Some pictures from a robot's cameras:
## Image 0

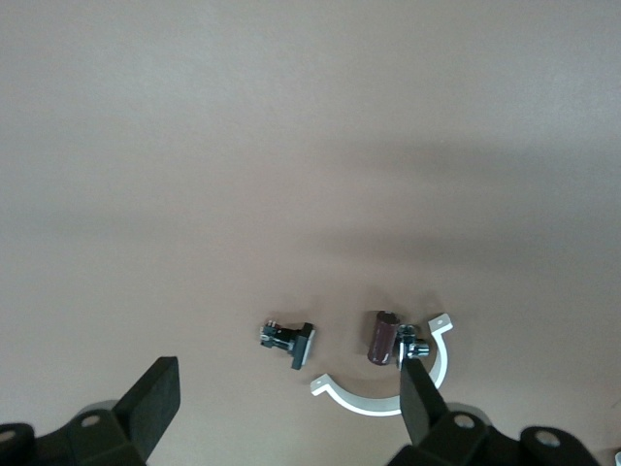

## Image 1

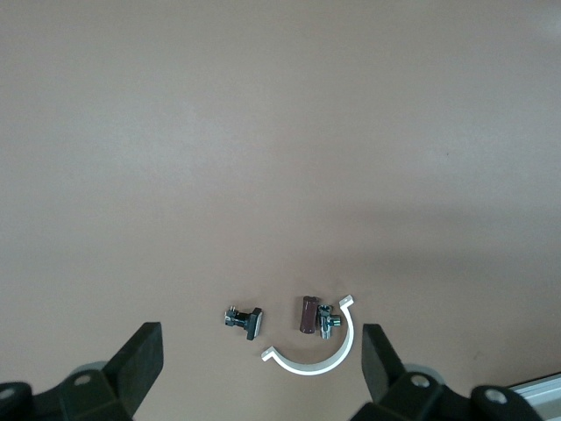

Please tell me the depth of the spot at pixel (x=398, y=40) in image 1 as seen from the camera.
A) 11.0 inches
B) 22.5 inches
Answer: B
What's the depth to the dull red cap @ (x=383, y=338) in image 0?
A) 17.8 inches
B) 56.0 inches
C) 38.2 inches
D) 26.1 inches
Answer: A
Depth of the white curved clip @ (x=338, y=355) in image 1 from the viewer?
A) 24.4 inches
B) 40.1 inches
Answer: A
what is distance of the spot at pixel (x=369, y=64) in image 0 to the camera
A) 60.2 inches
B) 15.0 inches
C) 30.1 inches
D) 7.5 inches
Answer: B
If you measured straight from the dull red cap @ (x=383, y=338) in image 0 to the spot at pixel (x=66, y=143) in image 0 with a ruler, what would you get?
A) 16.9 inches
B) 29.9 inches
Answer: A
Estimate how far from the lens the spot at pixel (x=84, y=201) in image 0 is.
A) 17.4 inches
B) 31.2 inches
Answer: A
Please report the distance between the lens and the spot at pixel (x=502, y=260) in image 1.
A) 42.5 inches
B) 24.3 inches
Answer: B
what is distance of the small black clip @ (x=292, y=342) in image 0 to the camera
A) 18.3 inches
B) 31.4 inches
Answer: A
